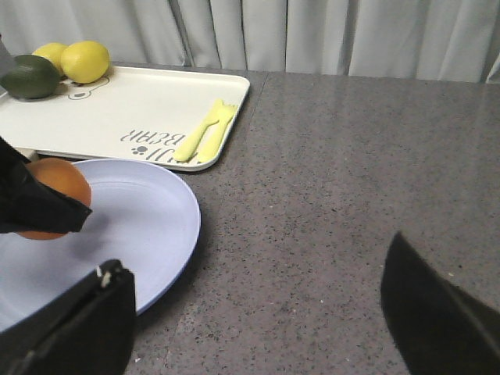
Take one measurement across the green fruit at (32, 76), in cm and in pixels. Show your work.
Real span ≈ 7.5 cm
Endpoints: (18, 98), (45, 59)
Span in pixels = √((45 - 18)² + (98 - 59)²) = 47 px
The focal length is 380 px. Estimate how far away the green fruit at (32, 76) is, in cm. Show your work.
Depth = focal length · real span / span in pixels = 380 · 7.5 / 47 = 60.6 cm
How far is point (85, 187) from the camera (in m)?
0.36
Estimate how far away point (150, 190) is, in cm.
42.5
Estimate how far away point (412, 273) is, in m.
0.10
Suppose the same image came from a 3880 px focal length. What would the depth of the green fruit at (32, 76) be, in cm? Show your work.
Depth = focal length · real span / span in pixels = 3880 · 7.5 / 47 = 619.1 cm
